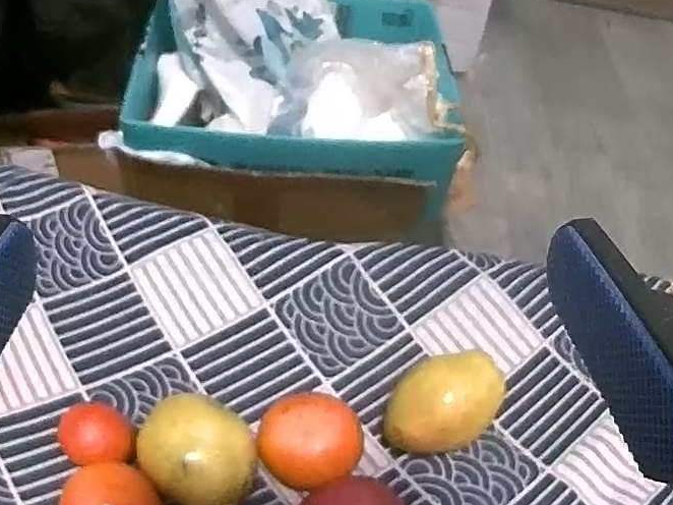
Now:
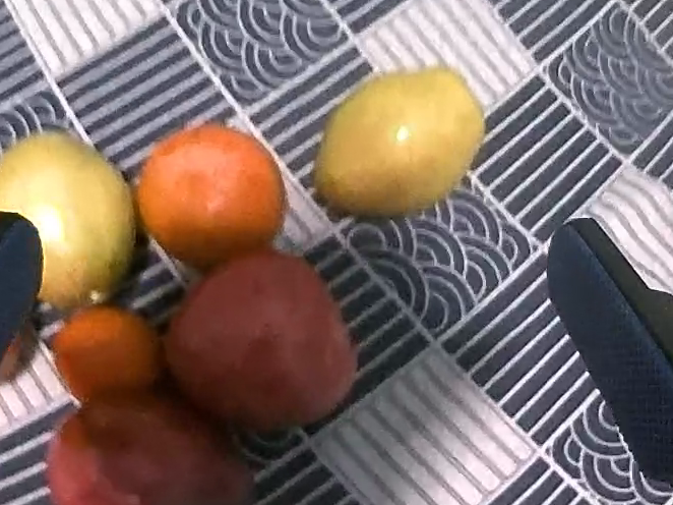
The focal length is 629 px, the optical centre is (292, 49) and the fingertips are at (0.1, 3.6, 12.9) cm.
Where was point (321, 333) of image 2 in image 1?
out of view
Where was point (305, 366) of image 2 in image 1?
out of view
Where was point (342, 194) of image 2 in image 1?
[402, 439]
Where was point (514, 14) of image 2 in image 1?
[529, 303]
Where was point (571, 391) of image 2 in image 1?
out of view
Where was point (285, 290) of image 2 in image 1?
[373, 498]
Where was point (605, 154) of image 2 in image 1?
[596, 400]
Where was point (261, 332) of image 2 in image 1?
out of view
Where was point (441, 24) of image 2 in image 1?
[474, 316]
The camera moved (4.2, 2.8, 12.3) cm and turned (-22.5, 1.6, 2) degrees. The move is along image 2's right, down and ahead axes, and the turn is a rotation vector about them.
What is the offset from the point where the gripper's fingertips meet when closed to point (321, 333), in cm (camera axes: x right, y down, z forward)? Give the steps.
Same point in image 1: out of view, so can't triangulate
Depth by eye ≈ 20.4 cm
Right of the camera ≈ 1.0 cm
Down from the camera ≈ 9.9 cm
Offset = (right, down, depth) - fingertips = (1.0, 9.9, 20.4) - (0.1, 3.6, 12.9) = (0.9, 6.3, 7.5) cm
If I closed now, would that point be between the fingertips? no
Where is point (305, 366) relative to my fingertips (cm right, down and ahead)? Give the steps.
Same point in image 1: out of view, so can't triangulate
Depth by eye ≈ 19.9 cm
Right of the camera ≈ 0.5 cm
Down from the camera ≈ 11.0 cm
Offset = (right, down, depth) - fingertips = (0.5, 11.0, 19.9) - (0.1, 3.6, 12.9) = (0.4, 7.4, 7.0) cm
If I closed now, would that point be between the fingertips? no
